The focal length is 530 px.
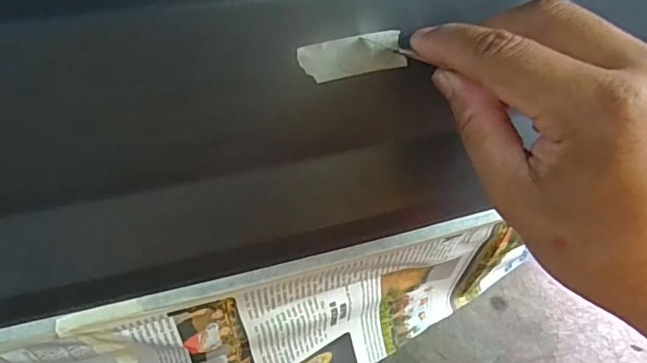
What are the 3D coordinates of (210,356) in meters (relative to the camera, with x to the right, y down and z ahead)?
(-0.067, 0.105, 0.321)

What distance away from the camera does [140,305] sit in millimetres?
276

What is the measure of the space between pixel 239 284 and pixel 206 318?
0.04m

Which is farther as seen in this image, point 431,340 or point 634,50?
point 431,340

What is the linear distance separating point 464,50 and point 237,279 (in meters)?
0.17

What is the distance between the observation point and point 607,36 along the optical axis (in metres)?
0.18

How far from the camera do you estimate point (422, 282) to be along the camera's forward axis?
0.39m

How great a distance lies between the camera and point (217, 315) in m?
0.32

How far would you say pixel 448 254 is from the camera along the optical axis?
0.35 meters

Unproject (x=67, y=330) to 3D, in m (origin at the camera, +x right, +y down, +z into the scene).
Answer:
(-0.129, 0.075, 0.273)

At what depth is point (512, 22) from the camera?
20.0 cm

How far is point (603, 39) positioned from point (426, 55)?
66 mm

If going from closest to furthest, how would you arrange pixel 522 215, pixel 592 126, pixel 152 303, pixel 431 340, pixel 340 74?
pixel 592 126 < pixel 522 215 < pixel 340 74 < pixel 152 303 < pixel 431 340

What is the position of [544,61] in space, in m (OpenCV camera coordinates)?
(0.076, -0.041, 0.176)

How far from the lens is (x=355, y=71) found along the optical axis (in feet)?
0.77

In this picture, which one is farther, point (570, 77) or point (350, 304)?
point (350, 304)

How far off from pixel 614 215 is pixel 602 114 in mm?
37

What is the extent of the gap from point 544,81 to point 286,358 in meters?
0.26

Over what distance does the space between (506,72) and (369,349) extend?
275mm

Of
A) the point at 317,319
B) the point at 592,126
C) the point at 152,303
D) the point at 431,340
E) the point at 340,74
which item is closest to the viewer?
the point at 592,126

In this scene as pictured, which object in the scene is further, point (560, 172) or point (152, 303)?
point (152, 303)

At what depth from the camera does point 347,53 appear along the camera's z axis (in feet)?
0.75

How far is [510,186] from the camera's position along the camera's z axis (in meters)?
0.20
